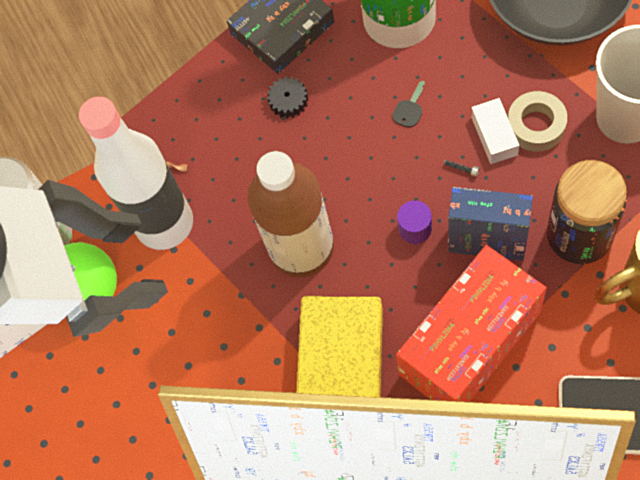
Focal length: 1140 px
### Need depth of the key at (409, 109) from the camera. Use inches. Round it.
45 inches

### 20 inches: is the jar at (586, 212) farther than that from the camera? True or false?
true

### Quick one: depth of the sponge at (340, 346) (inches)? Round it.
41 inches

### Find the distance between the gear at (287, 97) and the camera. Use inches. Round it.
46 inches

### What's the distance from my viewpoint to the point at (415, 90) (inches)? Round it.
46 inches

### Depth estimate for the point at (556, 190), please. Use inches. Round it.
40 inches

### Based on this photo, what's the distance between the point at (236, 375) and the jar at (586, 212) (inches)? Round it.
14 inches

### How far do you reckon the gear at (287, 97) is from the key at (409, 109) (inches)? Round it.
5 inches

